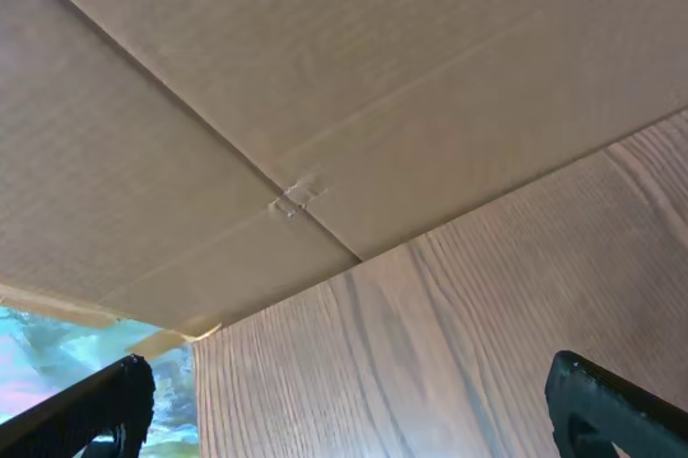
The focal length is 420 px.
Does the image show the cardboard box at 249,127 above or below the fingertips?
In the image, the cardboard box at 249,127 is above the fingertips.

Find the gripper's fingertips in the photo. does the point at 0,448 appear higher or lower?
The point at 0,448 is lower in the photo.

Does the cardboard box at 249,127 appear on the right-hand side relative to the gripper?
No.

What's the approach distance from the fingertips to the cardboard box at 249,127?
Around 0.19m to go.

